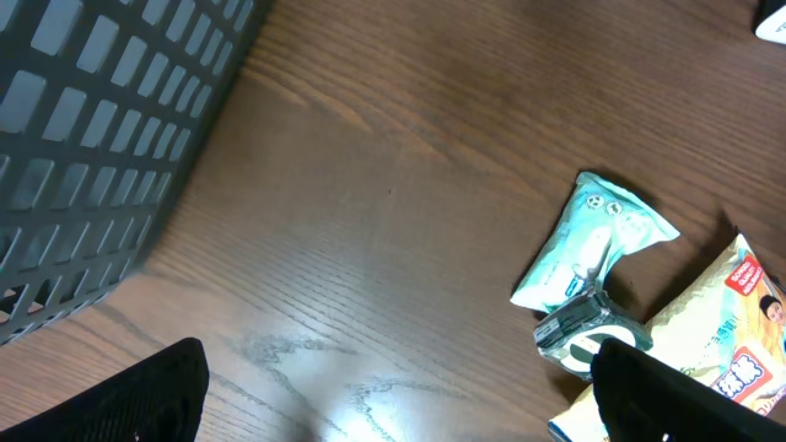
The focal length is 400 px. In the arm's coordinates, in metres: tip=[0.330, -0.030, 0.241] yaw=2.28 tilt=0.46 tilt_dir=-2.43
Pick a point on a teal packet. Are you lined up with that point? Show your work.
Teal packet: at (609, 226)
Spot straight below the gripper: (394, 263)
Gap right in the picture ≈ 0.168 m
Gap up in the picture ≈ 0.033 m
Picture right, in the arm's axes = (cos(yaw), sin(yaw)) = (cos(2.28), sin(2.28)) = (-0.651, 0.759)
Picture up, in the arm's axes = (-sin(yaw), cos(yaw)) = (-0.759, -0.651)
Move = gap right × picture right + gap up × picture up = 0.168 × (-0.651, 0.759) + 0.033 × (-0.759, -0.651) = (-0.134, 0.106) m
Goal = tip + move = (0.330, -0.030) + (-0.134, 0.106) = (0.196, 0.076) m
Length of the move = √((-0.134)² + 0.106²) = 0.171 m
Lined up (within 0.02 m)? 0.171 ≥ 0.02, so no
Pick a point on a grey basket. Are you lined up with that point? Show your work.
Grey basket: at (118, 66)
Spot straight below the gripper: (394, 263)
Gap right in the picture ≈ -0.134 m
Gap up in the picture ≈ 0.107 m
Picture right, in the arm's axes = (cos(yaw), sin(yaw)) = (cos(2.28), sin(2.28)) = (-0.651, 0.759)
Picture up, in the arm's axes = (-sin(yaw), cos(yaw)) = (-0.759, -0.651)
Move = gap right × picture right + gap up × picture up = -0.134 × (-0.651, 0.759) + 0.107 × (-0.759, -0.651) = (0.006, -0.171) m
Goal = tip + move = (0.330, -0.030) + (0.006, -0.171) = (0.336, -0.201) m
Length of the move = √(0.006² + (-0.171)²) = 0.171 m
Lined up (within 0.02 m)? 0.171 ≥ 0.02, so no
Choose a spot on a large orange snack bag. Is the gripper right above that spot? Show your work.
Large orange snack bag: at (716, 330)
Spot straight below the gripper: (394, 263)
Gap right in the picture ≈ 0.238 m
Gap up in the picture ≈ -0.042 m
Picture right, in the arm's axes = (cos(yaw), sin(yaw)) = (cos(2.28), sin(2.28)) = (-0.651, 0.759)
Picture up, in the arm's axes = (-sin(yaw), cos(yaw)) = (-0.759, -0.651)
Move = gap right × picture right + gap up × picture up = 0.238 × (-0.651, 0.759) + (-0.042) × (-0.759, -0.651) = (-0.123, 0.208) m
Goal = tip + move = (0.330, -0.030) + (-0.123, 0.208) = (0.207, 0.178) m
Length of the move = √((-0.123)² + 0.208²) = 0.242 m
Lined up (within 0.02 m)? 0.242 ≥ 0.02, so no
